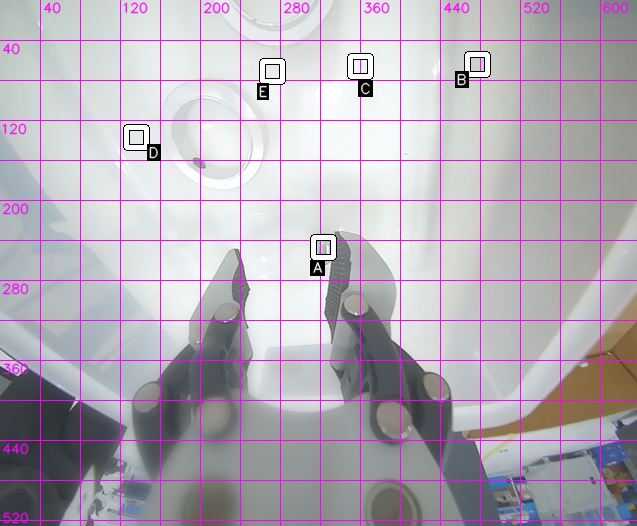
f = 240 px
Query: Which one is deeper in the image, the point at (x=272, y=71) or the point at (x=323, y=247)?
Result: The point at (x=323, y=247)
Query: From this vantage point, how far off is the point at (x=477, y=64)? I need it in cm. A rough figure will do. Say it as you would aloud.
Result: Ten centimetres
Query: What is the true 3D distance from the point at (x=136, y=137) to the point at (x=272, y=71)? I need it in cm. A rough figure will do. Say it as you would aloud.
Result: Eight centimetres
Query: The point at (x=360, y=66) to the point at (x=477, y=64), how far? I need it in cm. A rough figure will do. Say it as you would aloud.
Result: Five centimetres
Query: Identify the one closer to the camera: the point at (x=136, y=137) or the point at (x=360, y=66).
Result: The point at (x=360, y=66)
